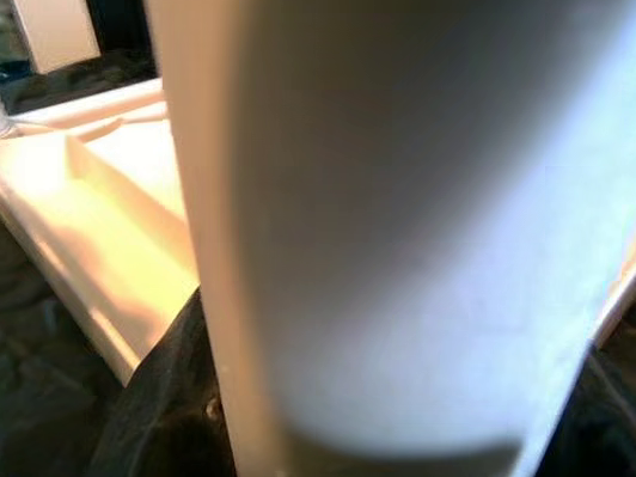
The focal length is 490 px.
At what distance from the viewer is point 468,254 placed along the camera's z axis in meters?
0.053

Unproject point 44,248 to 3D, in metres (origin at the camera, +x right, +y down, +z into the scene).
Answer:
(-0.120, 0.004, 0.212)

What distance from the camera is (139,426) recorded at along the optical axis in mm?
59

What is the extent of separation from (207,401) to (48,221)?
215mm

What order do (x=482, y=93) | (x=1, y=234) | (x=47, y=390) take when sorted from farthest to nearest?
(x=1, y=234)
(x=47, y=390)
(x=482, y=93)

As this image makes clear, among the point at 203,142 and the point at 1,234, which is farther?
the point at 1,234

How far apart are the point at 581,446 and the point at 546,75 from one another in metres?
0.044

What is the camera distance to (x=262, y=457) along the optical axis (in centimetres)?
6.2

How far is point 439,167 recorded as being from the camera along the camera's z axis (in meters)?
0.049

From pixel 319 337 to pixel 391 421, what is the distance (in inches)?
0.50

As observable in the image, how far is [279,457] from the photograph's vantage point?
2.38 inches

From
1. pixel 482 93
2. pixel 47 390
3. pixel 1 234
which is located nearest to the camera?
pixel 482 93

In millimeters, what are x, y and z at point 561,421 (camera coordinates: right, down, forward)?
(31, 23, 62)

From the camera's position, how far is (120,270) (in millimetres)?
208

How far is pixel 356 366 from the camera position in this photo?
5.6 cm

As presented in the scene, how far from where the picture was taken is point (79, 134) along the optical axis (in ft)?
0.917

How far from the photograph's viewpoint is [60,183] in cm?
27.1

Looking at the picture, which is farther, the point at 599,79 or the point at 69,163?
the point at 69,163

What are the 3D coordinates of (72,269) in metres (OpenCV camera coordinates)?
(-0.104, 0.013, 0.204)

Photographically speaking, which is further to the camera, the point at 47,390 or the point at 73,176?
the point at 73,176

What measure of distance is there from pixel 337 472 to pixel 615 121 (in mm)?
50

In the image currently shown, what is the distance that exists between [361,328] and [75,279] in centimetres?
17.7

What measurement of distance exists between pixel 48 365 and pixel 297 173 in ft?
0.532
